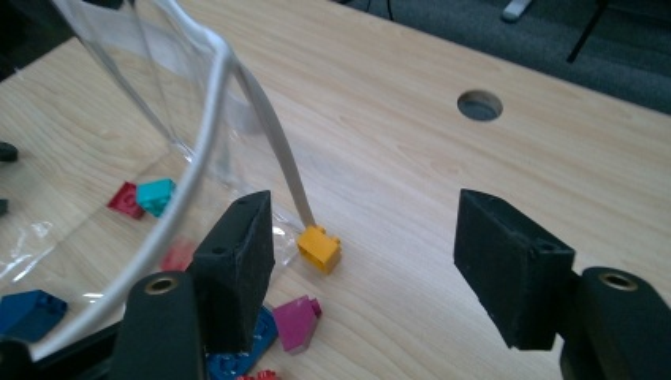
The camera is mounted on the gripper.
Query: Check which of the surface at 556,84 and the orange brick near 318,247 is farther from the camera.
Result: surface at 556,84
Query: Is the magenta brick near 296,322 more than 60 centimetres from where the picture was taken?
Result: No.
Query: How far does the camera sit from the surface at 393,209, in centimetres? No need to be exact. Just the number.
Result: 33
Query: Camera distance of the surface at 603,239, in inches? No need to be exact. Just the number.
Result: 12
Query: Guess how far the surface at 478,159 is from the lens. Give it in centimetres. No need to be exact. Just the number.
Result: 35
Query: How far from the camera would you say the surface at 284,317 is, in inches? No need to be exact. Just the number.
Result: 10
